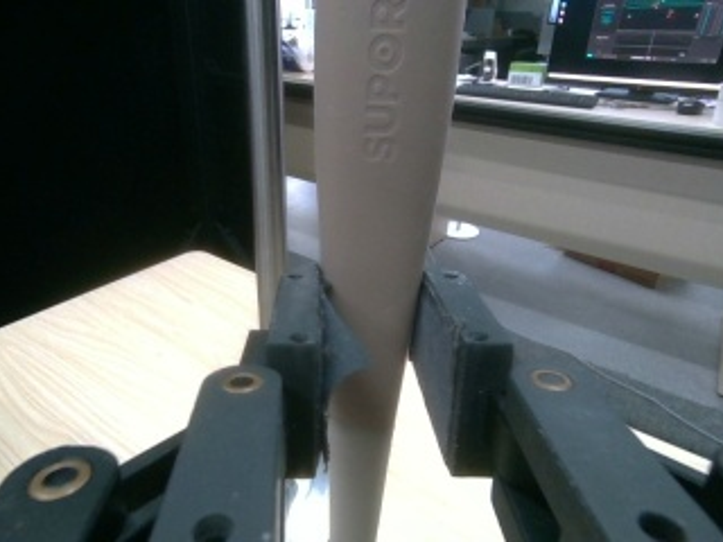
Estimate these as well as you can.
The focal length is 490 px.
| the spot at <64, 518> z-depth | 4.8cm |
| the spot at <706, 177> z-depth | 150.2cm |
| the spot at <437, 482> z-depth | 40.0cm |
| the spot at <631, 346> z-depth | 197.3cm |
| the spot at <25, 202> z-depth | 124.5cm |
